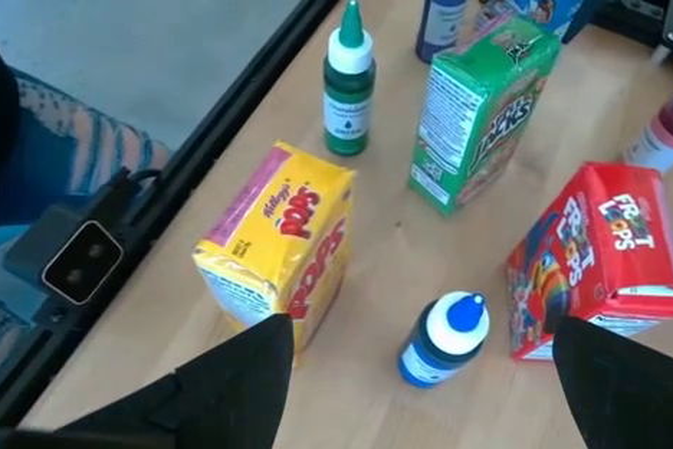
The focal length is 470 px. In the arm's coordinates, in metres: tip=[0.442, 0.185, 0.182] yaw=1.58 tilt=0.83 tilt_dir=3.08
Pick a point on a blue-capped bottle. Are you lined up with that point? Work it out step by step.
Blue-capped bottle: at (445, 341)
Spot straight below the gripper: (375, 431)
Offset right in the picture ~ 0.025 m
Offset up in the picture ~ 0.030 m
Picture right, in the arm's axes = (cos(yaw), sin(yaw)) = (cos(1.58), sin(1.58)) = (-0.009, 1.000)
Picture up, in the arm's axes = (-sin(yaw), cos(yaw)) = (-1.000, -0.009)
Move = offset right * picture right + offset up * picture up = 0.025 * (-0.009, 1.000) + 0.030 * (-1.000, -0.009) = (-0.030, 0.025) m
Target = tip + move = (0.442, 0.185) + (-0.030, 0.025) = (0.412, 0.210) m
Distance to move = sqrt((-0.030)**2 + 0.025**2) = 0.039 m
Lined up (within 0.02 m)? 0.039 >= 0.02, so no
